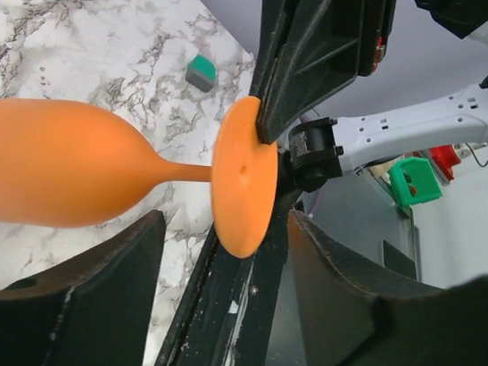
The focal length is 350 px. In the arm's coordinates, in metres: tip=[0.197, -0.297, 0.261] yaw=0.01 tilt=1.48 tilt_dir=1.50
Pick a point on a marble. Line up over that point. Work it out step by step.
Marble: pixel (111, 44)
Where the gripper would land: (226, 218)
Gap right in the image: about -0.019 m
Gap up in the image: about 0.336 m
Image right, in the arm's axes = (cos(yaw), sin(yaw)) = (cos(0.01), sin(0.01)) = (1.000, 0.010)
Image up, in the arm's axes = (-sin(yaw), cos(yaw)) = (-0.010, 1.000)
Move = gap right * image right + gap up * image up = -0.019 * (1.000, 0.010) + 0.336 * (-0.010, 1.000) = (-0.022, 0.336) m
New position = tip + move = (0.197, -0.297) + (-0.022, 0.336) = (0.175, 0.039) m
Distance to move = sqrt((-0.022)^2 + 0.336^2) = 0.337 m
Lined up before moving (within 0.02 m)? 0.337 >= 0.02, so no
